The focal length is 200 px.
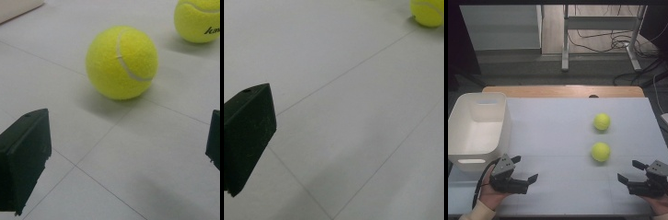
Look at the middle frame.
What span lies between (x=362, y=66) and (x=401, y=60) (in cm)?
5.1

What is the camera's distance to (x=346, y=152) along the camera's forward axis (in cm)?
15.2

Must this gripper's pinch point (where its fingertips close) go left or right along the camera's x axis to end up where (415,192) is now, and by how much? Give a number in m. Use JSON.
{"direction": "right", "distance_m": 0.042}

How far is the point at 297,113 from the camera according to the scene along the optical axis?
0.564 ft

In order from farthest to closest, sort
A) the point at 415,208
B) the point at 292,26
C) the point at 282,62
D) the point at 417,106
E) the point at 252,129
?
1. the point at 292,26
2. the point at 282,62
3. the point at 417,106
4. the point at 415,208
5. the point at 252,129

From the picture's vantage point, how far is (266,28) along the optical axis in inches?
9.90

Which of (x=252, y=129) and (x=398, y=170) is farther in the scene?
(x=398, y=170)

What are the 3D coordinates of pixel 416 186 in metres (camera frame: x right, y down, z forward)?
(0.059, 0.055, 0.137)

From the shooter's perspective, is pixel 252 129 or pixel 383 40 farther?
pixel 383 40

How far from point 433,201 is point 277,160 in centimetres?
11.2

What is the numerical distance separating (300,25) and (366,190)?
0.219 metres

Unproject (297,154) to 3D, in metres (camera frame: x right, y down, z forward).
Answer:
(-0.026, 0.033, 0.149)

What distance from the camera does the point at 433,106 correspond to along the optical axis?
18.6cm

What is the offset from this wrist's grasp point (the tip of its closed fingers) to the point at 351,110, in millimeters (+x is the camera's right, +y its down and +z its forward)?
(2, 5, 71)

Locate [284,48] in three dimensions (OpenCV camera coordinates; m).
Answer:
(-0.054, -0.070, 0.230)

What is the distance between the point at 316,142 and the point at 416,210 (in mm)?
85

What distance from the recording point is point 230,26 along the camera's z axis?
24.9 centimetres

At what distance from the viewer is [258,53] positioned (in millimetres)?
220

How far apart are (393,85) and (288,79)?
105mm

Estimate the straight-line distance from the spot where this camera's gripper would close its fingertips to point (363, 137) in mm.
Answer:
61

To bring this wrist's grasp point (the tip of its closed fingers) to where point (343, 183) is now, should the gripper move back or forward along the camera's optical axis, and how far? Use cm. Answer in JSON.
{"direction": "forward", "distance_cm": 3.0}

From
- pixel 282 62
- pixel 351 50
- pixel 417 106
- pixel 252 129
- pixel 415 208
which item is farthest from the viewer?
pixel 351 50

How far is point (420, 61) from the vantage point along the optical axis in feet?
0.756

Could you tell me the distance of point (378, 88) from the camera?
0.197 m

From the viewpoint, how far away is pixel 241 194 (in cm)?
13.0

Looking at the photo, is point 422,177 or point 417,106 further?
point 417,106

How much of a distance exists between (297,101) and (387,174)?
0.322ft
